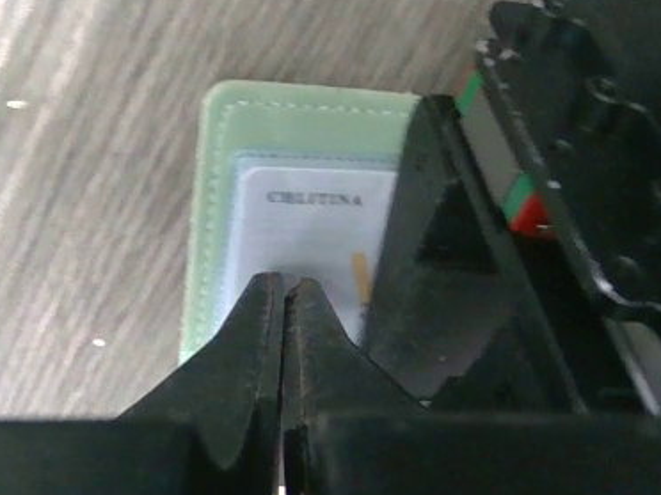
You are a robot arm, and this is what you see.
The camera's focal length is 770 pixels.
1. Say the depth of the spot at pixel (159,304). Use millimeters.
roughly 153 mm
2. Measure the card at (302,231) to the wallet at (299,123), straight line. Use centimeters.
roughly 2.1 cm
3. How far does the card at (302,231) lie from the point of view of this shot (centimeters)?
roughly 14.6 cm
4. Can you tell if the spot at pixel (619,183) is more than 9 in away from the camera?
no
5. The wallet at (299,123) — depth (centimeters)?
roughly 13.8 cm
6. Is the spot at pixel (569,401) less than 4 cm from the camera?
no
